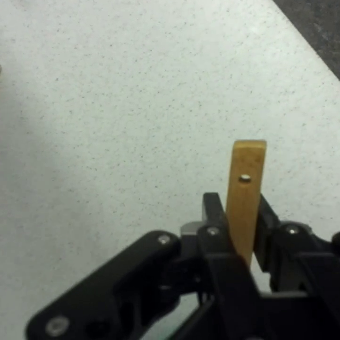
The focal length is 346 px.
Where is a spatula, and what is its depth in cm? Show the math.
Location: (244, 201)
Endpoints: (226, 200), (260, 203)
Span in pixels = sqrt((260 - 226)**2 + (203 - 200)**2) = 34 px
Physical span ~ 1.3 cm
Depth = focal length * physical span / span in pixels = 346 * 1.3 / 34 = 13.2 cm
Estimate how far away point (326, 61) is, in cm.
108.7
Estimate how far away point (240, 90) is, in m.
0.317
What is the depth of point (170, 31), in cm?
33.7
